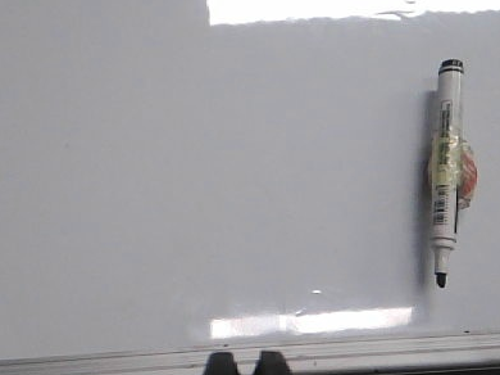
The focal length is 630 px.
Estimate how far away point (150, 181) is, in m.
0.36
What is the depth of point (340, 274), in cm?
36.0
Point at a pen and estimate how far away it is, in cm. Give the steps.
Pixel: (445, 156)
Edge pixels: (442, 287), (448, 59)
Apparent size = √((448 − 442)² + (287 − 59)²) = 228 px
Physical size ≈ 13.5 cm
Distance = focal length × physical size ÷ apparent size = 630 × 13.5 ÷ 228 = 37.3 cm
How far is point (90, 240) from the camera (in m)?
0.35
